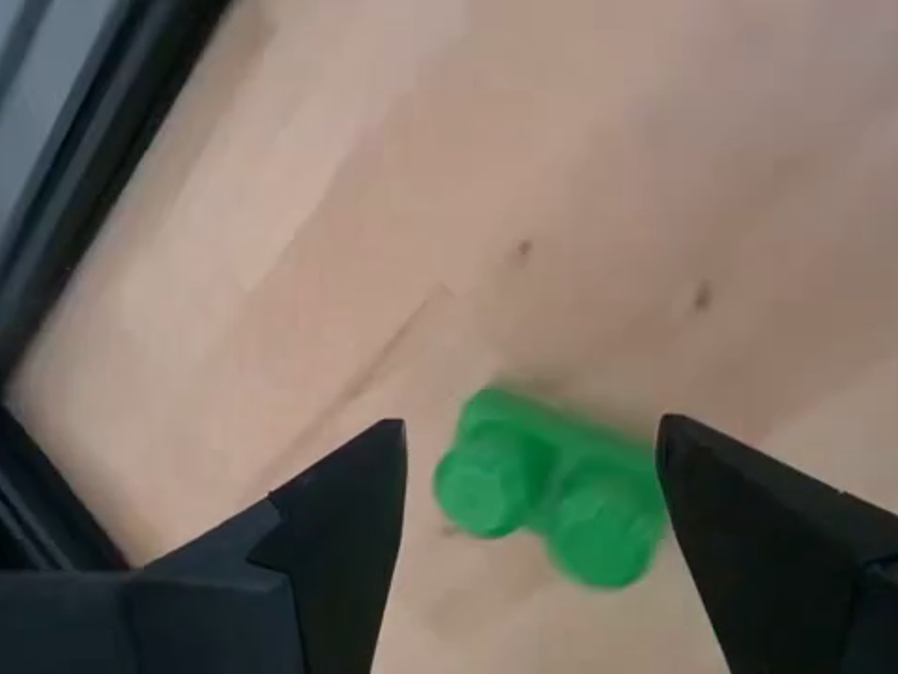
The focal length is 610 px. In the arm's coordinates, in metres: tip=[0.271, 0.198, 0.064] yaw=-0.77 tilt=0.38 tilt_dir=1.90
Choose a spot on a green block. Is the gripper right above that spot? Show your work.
Green block: pixel (541, 470)
Spot straight below the gripper: (595, 368)
Gap right in the picture ≈ -0.010 m
Gap up in the picture ≈ -0.024 m
Picture right, in the arm's axes = (cos(yaw), sin(yaw)) = (cos(-0.77), sin(-0.77)) = (0.718, -0.696)
Picture up, in the arm's axes = (-sin(yaw), cos(yaw)) = (0.696, 0.718)
Move = gap right × picture right + gap up × picture up = -0.010 × (0.718, -0.696) + (-0.024) × (0.696, 0.718) = (-0.024, -0.010) m
New position = tip + move = (0.271, 0.198) + (-0.024, -0.010) = (0.247, 0.188) m
Distance to move = √((-0.024)² + (-0.010)²) = 0.026 m
Lined up (within 0.02 m)? 0.026 ≥ 0.02, so no
